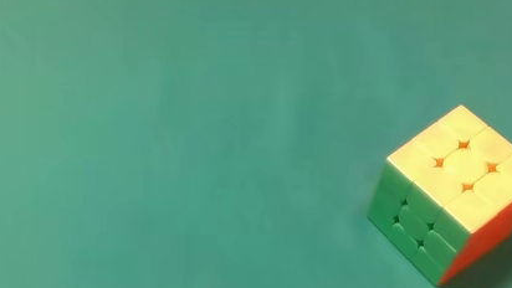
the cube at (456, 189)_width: 7.0cm.
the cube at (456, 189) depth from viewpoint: 32.5cm.
